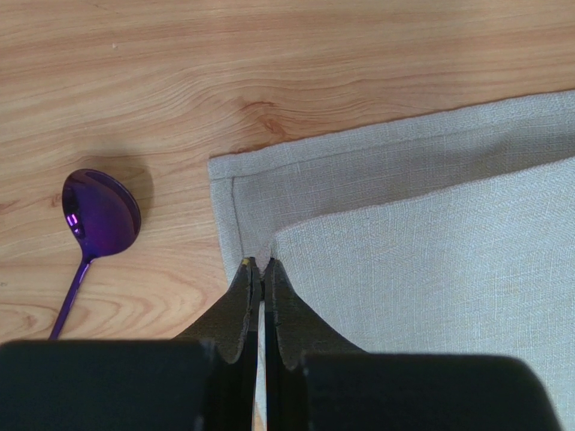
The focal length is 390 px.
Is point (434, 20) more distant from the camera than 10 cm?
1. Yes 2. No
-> 1
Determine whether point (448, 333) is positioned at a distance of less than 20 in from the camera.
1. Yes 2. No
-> 1
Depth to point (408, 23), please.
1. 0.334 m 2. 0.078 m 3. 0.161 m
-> 3
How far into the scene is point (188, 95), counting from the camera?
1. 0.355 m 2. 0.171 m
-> 2
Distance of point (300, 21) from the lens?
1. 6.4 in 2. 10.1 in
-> 1
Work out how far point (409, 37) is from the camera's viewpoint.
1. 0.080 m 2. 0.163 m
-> 2
